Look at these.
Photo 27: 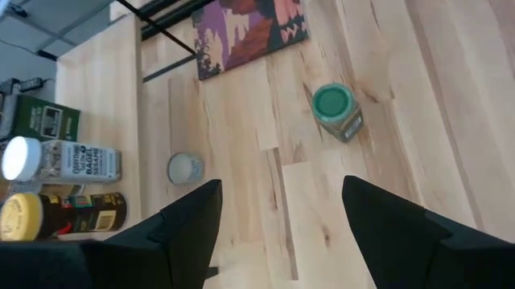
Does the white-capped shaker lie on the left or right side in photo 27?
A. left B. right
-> A. left
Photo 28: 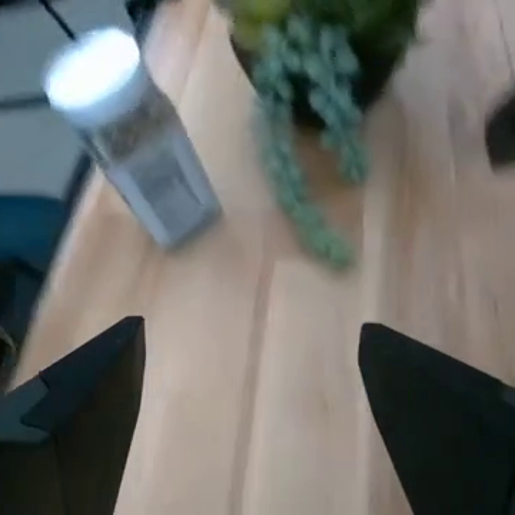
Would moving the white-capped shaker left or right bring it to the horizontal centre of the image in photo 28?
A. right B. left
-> A. right
